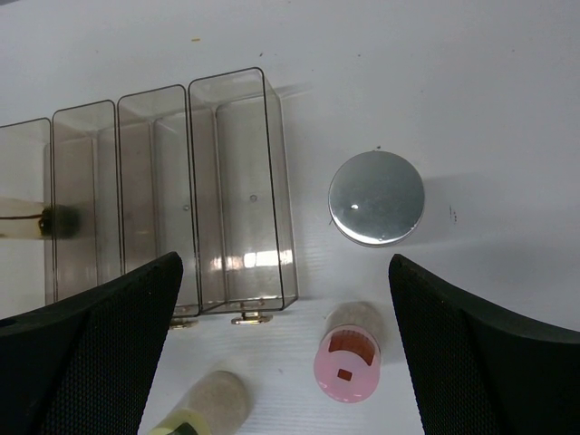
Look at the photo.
Q1. Which is closer to your fingertips, the pink jar near 346,364 or the grey-lidded jar near 376,196?
A1. the grey-lidded jar

